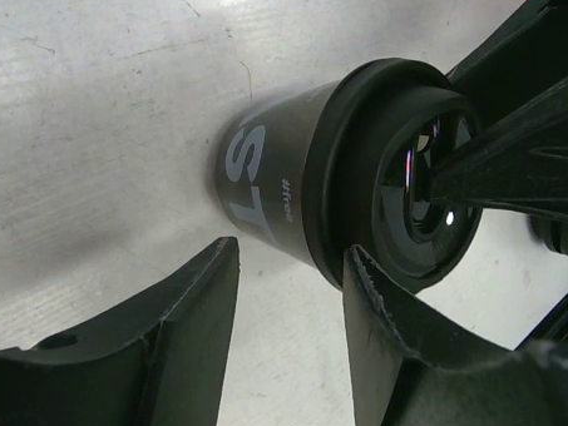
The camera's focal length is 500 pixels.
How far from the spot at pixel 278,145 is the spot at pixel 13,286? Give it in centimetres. Approximately 11.7 centimeters.
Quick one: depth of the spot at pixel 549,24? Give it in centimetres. Approximately 17.4 centimeters.
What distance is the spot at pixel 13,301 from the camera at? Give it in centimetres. Approximately 19.5 centimeters.
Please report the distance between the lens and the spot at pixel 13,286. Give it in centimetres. Approximately 19.5 centimeters.
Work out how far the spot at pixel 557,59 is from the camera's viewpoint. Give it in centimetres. Approximately 18.2 centimeters.
